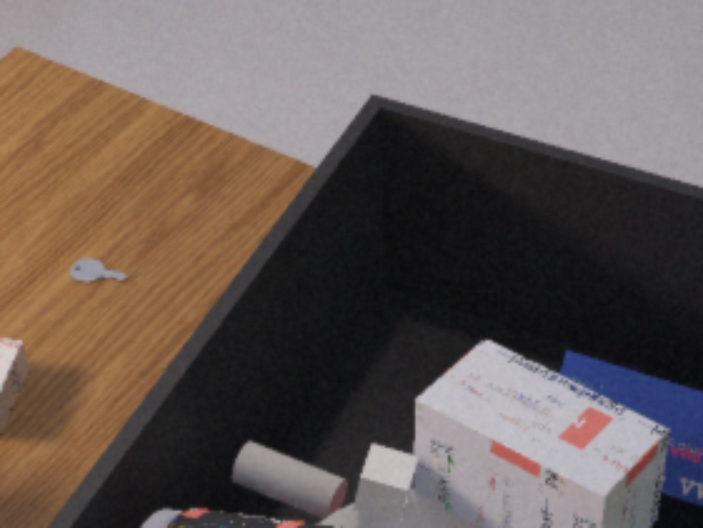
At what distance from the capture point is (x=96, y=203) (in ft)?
4.78

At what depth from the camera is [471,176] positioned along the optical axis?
1.27 m

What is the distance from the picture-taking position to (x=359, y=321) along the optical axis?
1346 millimetres

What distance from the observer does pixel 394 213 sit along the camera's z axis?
132.3 cm

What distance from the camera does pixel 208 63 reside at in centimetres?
268.1

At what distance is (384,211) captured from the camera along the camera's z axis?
1326mm

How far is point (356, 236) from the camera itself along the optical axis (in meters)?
1.29
